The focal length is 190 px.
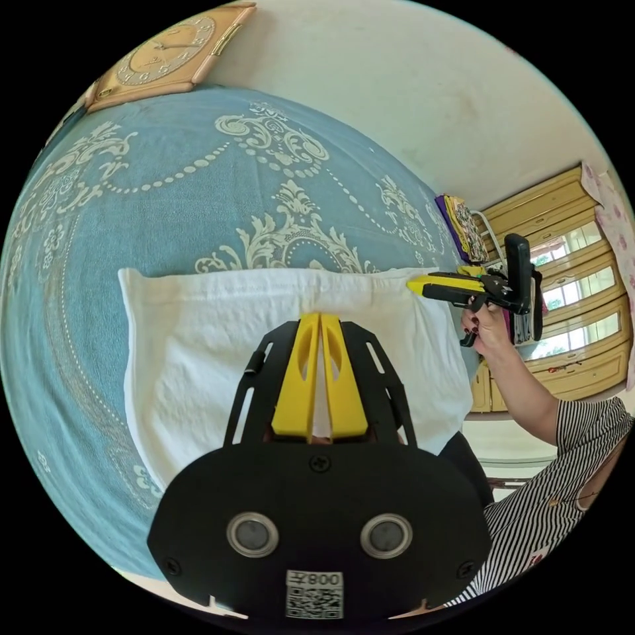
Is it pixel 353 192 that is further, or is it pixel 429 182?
pixel 429 182

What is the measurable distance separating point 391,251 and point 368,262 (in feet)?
0.421

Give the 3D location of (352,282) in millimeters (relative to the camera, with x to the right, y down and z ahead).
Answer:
(64, -75, 341)

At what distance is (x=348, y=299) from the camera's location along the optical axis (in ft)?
1.074

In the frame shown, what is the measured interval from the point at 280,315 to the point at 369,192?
530 millimetres

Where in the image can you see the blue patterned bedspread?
(166, 198)

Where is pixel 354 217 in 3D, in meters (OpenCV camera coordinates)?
(0.088, -0.264, 0.417)

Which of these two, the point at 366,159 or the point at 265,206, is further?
the point at 366,159

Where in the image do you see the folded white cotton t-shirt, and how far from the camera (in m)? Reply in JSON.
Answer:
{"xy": [198, 351], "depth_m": 0.186}

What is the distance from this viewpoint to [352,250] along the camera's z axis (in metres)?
0.378

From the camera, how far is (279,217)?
0.974 ft

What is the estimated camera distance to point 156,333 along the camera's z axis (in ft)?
0.536

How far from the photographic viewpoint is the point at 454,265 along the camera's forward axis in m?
0.872

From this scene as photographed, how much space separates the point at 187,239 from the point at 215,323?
13.2 centimetres

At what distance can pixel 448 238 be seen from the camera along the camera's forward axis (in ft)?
3.195

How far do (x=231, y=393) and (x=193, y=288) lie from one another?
138 mm

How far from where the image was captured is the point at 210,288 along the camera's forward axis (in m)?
0.213

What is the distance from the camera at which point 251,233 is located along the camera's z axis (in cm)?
26.2

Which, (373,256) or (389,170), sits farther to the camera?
(389,170)
